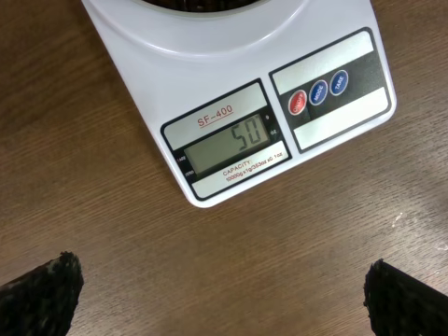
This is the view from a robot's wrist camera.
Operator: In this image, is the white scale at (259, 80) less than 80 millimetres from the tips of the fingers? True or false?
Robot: False
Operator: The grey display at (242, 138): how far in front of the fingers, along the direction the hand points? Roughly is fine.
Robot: About 11 centimetres, forward only.
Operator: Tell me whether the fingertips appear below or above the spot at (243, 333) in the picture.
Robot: The fingertips appear above the spot at (243, 333) in the picture.
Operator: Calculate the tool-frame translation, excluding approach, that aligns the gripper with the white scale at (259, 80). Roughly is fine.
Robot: It's 2 centimetres right and 4 centimetres up.
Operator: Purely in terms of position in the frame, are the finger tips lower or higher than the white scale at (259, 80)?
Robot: The finger tips are lower in the frame.
